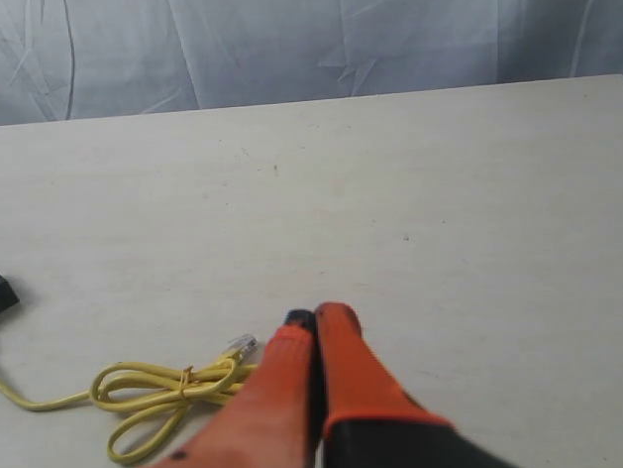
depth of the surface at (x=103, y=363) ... 34 centimetres
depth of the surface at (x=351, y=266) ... 39 centimetres
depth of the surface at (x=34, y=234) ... 47 centimetres
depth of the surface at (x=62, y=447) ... 29 centimetres
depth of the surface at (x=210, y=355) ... 33 centimetres
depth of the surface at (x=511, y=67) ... 73 centimetres
